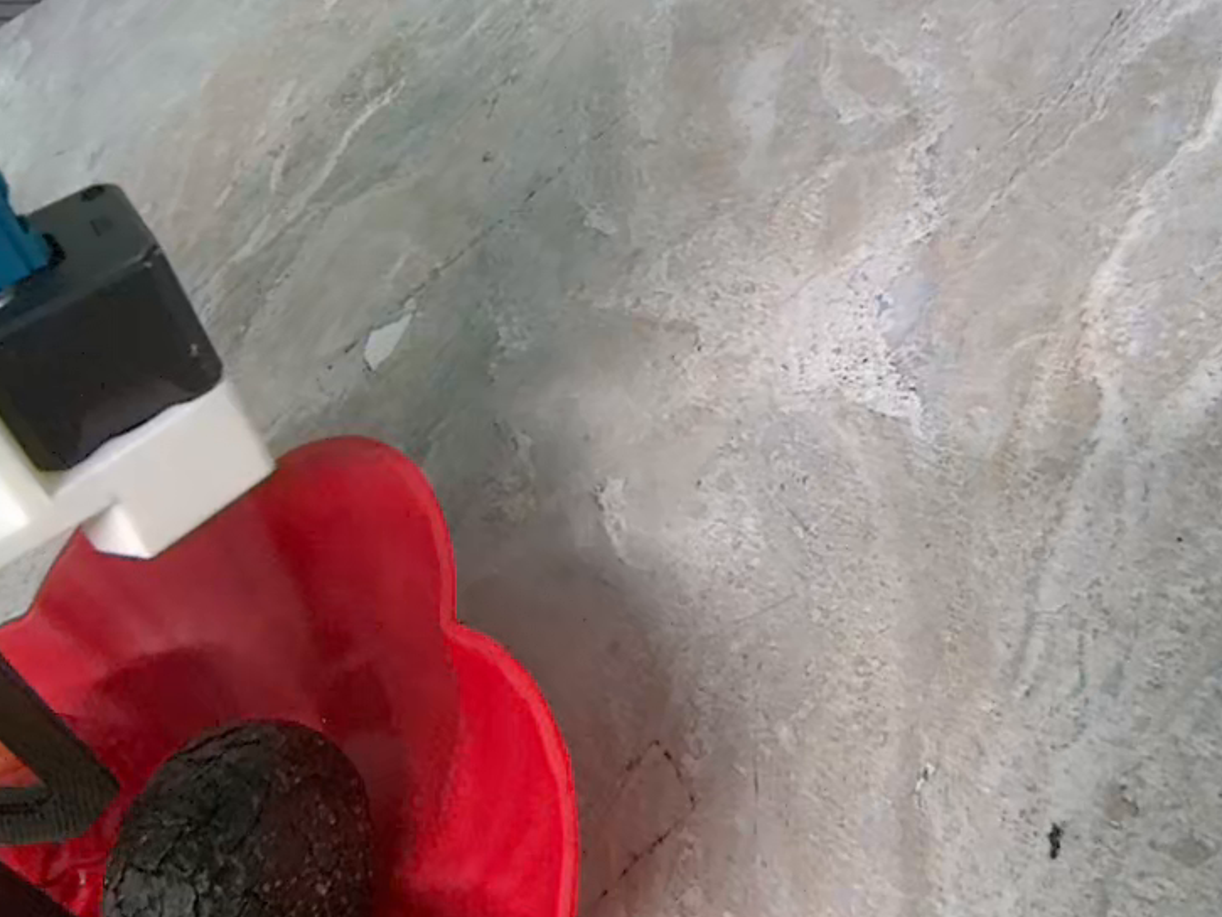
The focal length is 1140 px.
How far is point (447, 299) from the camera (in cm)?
36.5
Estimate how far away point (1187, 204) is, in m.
0.25
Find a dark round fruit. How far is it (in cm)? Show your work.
Position in the image: (246, 841)
Endpoints: (123, 823), (371, 889)
Size in pixels = √((371 − 123)² + (889 − 823)²) = 257 px
Real size ≈ 5.5 cm
Distance from the camera = focal length × real size ÷ size in pixels = 1140 × 5.5 ÷ 257 = 24.4 cm
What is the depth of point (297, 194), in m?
0.44
